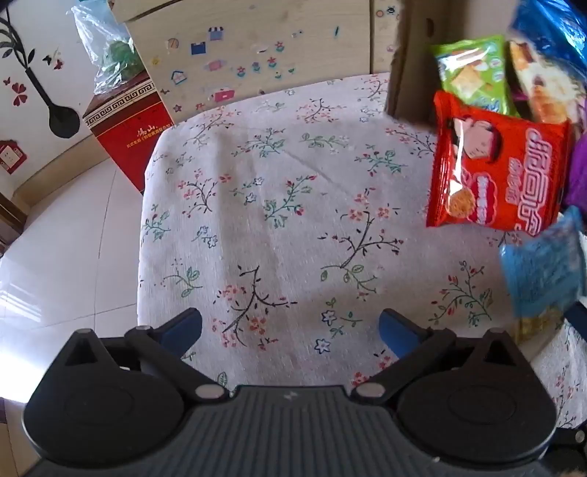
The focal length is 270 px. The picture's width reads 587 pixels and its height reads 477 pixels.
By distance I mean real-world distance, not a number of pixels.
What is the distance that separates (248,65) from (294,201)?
0.190m

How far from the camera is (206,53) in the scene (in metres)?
0.234

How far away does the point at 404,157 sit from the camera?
20.9 centimetres

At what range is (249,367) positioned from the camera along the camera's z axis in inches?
5.70

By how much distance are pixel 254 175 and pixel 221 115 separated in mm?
124

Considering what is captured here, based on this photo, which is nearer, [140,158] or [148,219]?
[148,219]

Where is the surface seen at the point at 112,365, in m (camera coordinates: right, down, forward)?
(-0.051, 0.034, 0.061)

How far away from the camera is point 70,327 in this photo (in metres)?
0.498

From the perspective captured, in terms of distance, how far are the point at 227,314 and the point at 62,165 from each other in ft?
3.389

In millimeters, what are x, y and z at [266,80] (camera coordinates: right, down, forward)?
(-29, -197, 281)

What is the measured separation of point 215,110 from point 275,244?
208 millimetres

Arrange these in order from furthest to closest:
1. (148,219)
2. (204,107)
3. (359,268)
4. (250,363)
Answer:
(204,107) > (148,219) > (359,268) > (250,363)

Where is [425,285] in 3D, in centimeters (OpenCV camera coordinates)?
(8.3, 2.4, 15.4)

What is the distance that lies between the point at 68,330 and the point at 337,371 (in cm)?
70.0

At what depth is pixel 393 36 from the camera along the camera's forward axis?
9.67 inches

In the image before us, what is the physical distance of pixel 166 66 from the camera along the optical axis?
0.232 m

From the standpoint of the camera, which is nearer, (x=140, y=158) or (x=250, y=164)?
(x=250, y=164)

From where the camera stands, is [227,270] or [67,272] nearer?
[227,270]

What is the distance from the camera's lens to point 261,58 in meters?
0.254

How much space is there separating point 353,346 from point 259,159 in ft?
0.557

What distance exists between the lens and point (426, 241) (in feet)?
0.551

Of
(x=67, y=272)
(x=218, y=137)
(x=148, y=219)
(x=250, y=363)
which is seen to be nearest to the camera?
(x=250, y=363)

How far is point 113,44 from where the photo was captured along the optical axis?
32.8 centimetres
